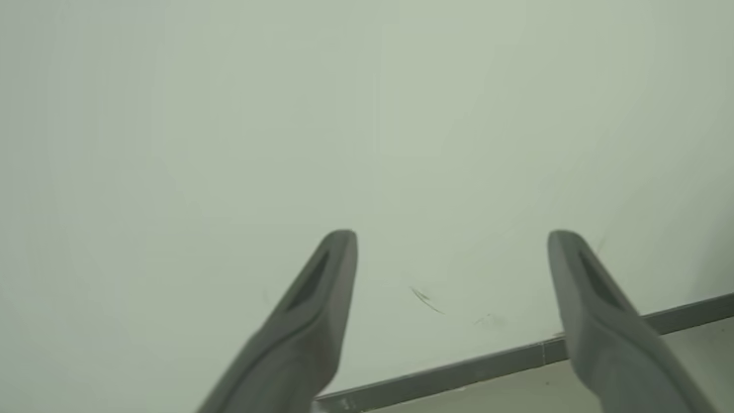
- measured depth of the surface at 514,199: 58.8 cm
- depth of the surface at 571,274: 8.3 cm
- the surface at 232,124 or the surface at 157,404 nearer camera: the surface at 232,124
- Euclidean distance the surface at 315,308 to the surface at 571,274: 4.5 cm
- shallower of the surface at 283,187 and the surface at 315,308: the surface at 315,308
